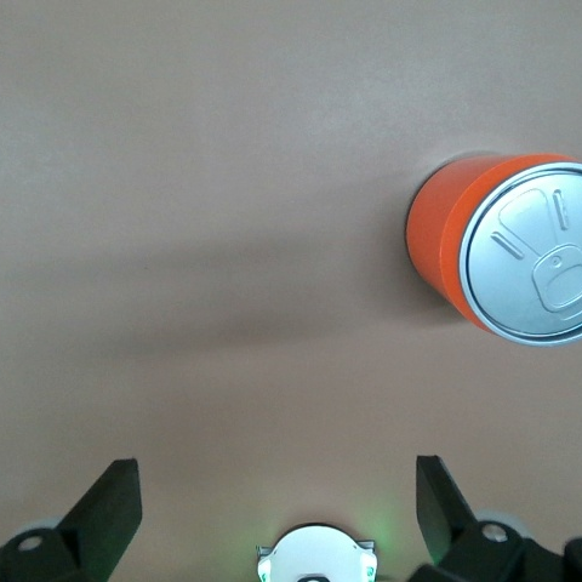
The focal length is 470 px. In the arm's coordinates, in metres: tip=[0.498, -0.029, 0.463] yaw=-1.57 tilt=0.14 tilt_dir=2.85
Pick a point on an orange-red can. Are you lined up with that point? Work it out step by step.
Orange-red can: at (525, 247)
Going straight down, the gripper lands at: (312, 249)
Offset right in the picture ~ 0.192 m
Offset up in the picture ~ 0.033 m
Picture right, in the arm's axes = (cos(yaw), sin(yaw)) = (cos(-1.57), sin(-1.57)) = (0.001, -1.000)
Picture up, in the arm's axes = (-sin(yaw), cos(yaw)) = (1.000, 0.001)
Move = offset right * picture right + offset up * picture up = 0.192 * (0.001, -1.000) + 0.033 * (1.000, 0.001) = (0.033, -0.192) m
New position = tip + move = (0.498, -0.029) + (0.033, -0.192) = (0.531, -0.221) m
Distance to move = sqrt(0.033**2 + (-0.192)**2) = 0.195 m
Lined up (within 0.02 m)? 0.195 >= 0.02, so no
